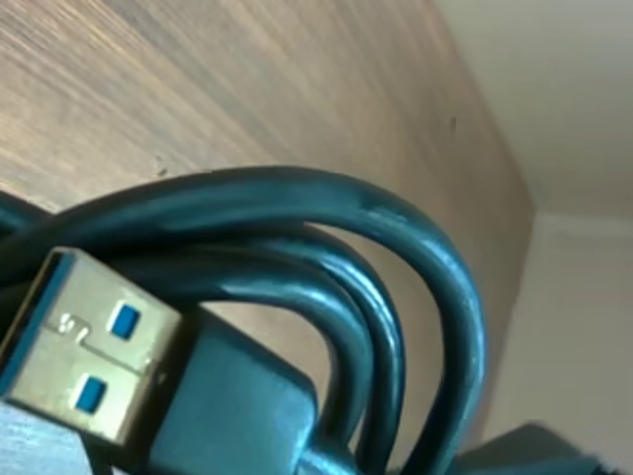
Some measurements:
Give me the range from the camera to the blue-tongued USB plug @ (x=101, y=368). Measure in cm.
6.5 cm.
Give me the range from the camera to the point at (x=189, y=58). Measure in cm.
35.3 cm.
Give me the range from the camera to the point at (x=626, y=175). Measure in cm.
81.9 cm.
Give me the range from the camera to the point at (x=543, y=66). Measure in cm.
66.8 cm.
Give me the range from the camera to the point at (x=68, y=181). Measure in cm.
29.1 cm.
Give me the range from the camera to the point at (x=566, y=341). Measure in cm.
89.2 cm.
